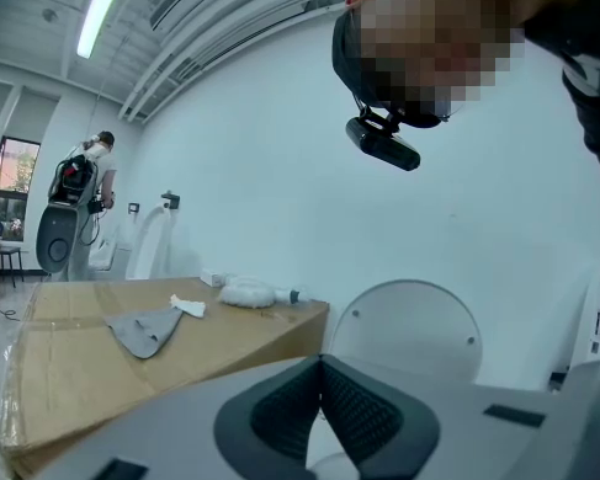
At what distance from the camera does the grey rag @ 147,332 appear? Approx. 28.2 cm
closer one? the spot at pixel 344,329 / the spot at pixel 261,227 The spot at pixel 344,329
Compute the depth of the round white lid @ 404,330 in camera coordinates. Approx. 34.0 cm
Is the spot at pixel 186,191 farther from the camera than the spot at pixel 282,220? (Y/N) Y
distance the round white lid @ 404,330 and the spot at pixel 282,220 Approx. 63.4 cm
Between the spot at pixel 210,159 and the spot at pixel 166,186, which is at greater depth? The spot at pixel 166,186
